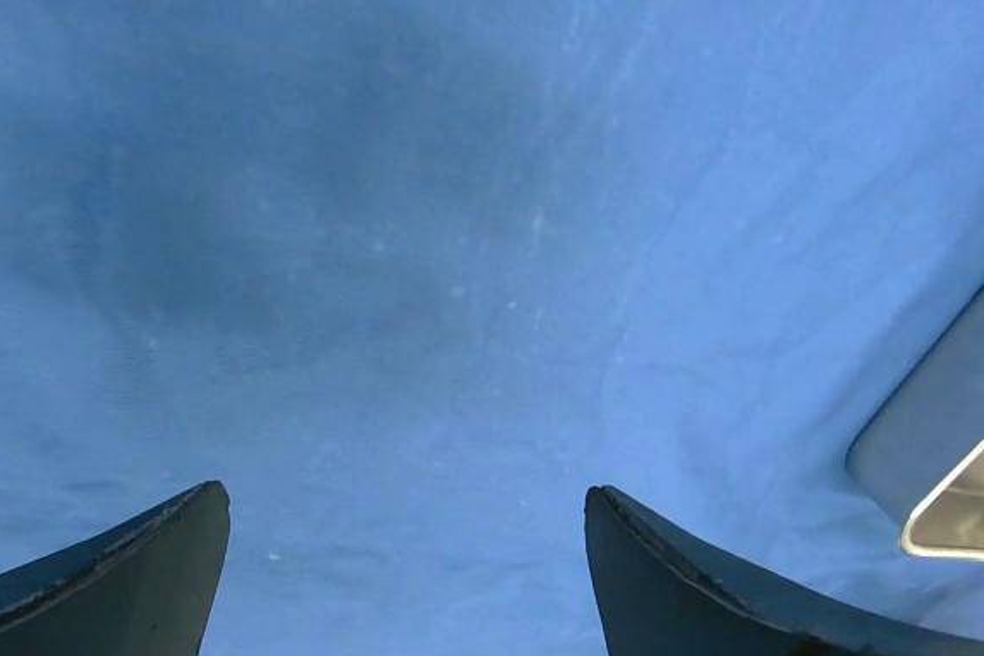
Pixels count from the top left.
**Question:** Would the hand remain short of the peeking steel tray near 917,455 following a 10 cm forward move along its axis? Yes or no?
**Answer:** no

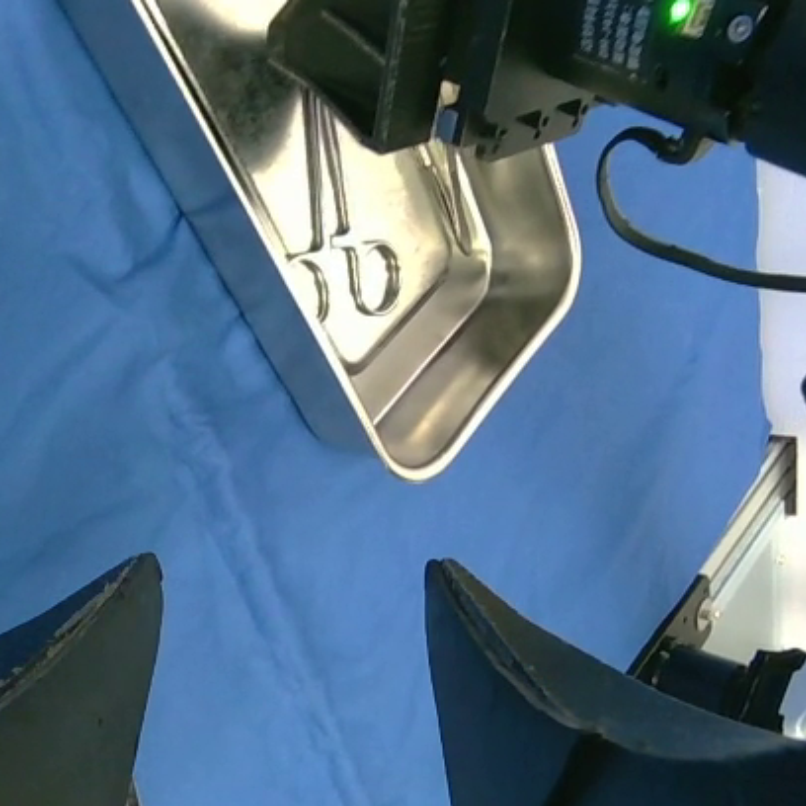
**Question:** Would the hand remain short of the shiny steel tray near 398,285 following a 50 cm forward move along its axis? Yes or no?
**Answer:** no

